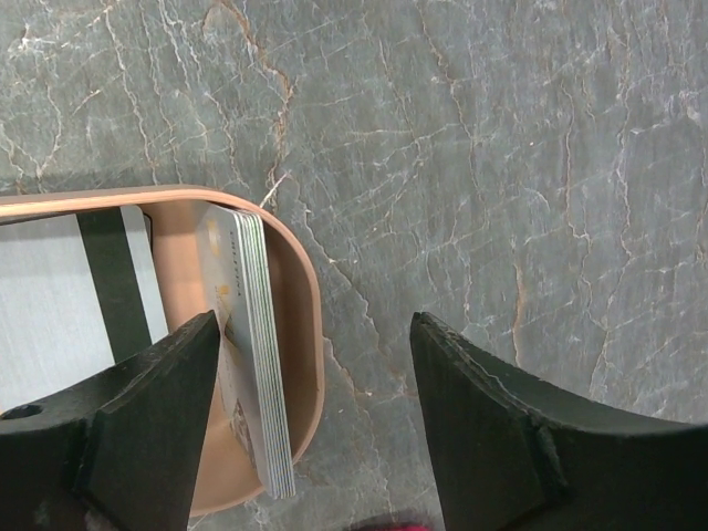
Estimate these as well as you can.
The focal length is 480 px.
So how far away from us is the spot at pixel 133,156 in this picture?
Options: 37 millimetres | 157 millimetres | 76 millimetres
157 millimetres

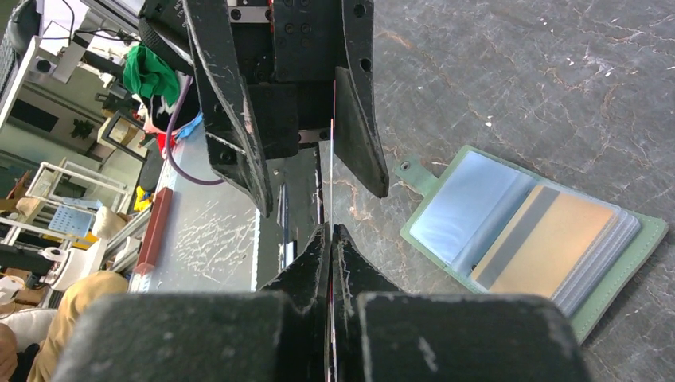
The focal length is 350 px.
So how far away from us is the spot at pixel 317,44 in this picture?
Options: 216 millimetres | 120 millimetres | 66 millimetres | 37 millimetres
216 millimetres

